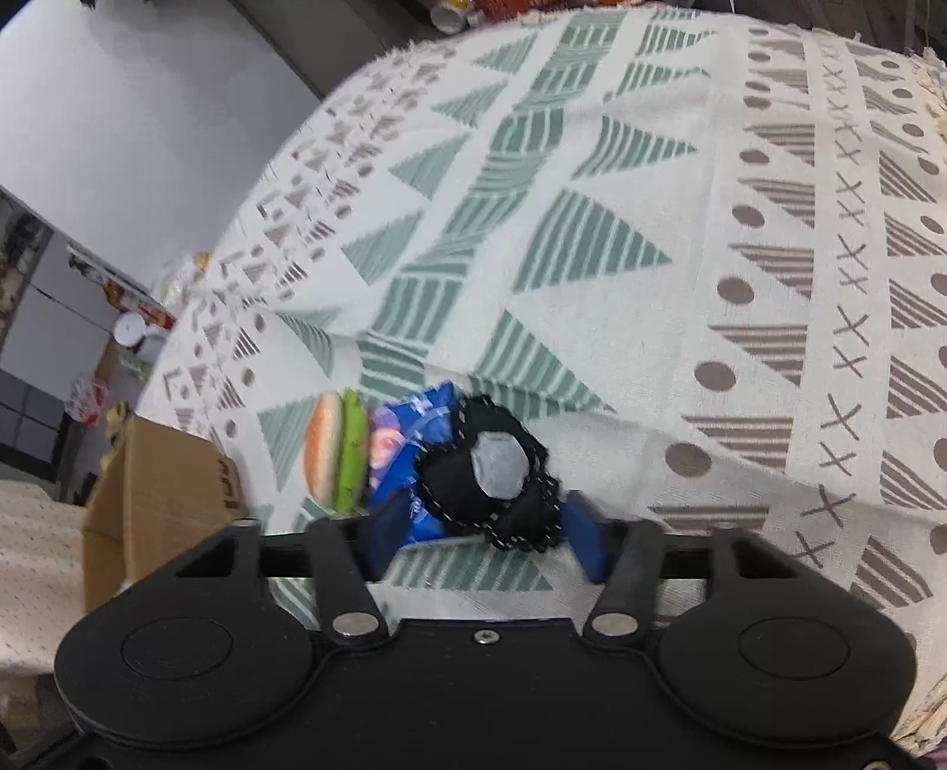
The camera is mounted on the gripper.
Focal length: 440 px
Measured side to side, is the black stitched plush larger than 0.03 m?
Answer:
Yep
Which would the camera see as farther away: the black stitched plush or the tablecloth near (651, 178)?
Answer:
The tablecloth
